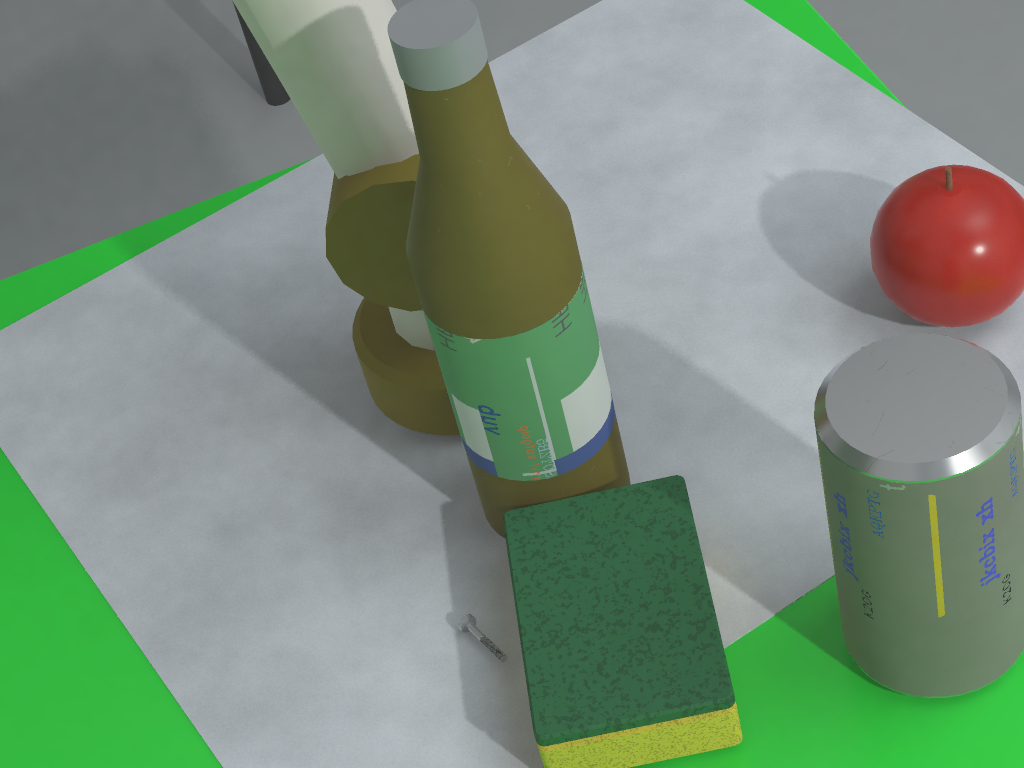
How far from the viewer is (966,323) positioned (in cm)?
86.7

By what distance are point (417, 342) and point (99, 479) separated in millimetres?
152

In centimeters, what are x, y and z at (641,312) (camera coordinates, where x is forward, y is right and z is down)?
(92.9, 5.5, -3.1)

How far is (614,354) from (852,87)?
195 millimetres

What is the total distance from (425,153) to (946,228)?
23.0cm

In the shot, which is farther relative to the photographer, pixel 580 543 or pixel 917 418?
pixel 580 543

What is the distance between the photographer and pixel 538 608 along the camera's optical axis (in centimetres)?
78.7

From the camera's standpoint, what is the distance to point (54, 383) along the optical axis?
0.969m

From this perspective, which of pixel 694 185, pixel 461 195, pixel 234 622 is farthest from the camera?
pixel 694 185

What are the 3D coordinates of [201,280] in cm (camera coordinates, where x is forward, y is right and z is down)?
(100.1, -14.3, -4.8)

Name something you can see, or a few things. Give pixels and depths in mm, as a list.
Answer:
- can (925, 511): 689 mm
- bottle (500, 279): 747 mm

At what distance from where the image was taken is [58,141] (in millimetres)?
2285

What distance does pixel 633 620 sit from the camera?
2.543ft

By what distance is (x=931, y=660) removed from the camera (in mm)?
743

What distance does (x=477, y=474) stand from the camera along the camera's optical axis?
83.5 cm

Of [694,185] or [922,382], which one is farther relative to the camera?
[694,185]

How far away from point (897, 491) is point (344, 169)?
259mm

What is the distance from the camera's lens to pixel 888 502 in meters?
0.690
